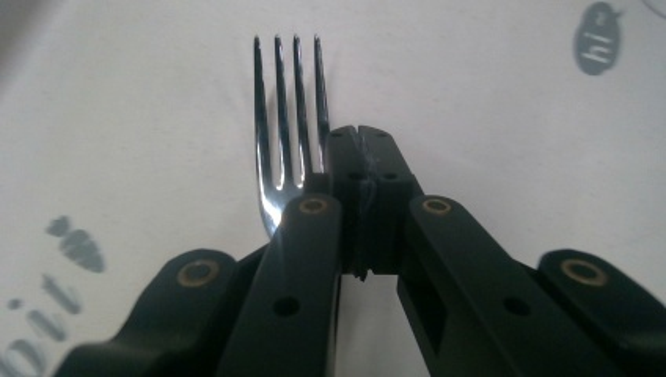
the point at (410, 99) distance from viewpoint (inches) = 5
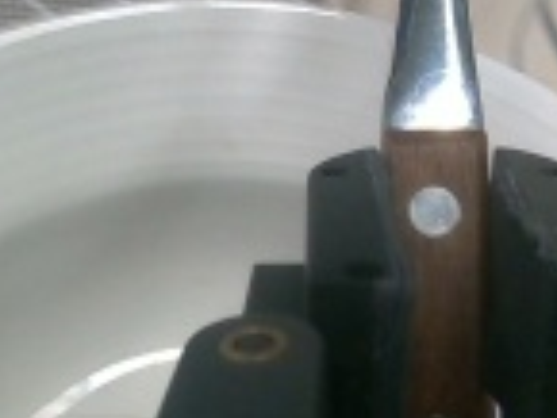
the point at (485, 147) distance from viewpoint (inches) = 4
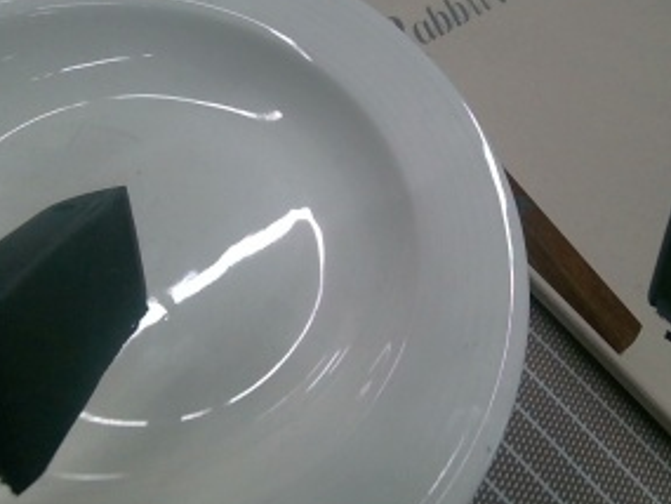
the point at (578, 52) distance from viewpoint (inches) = 10
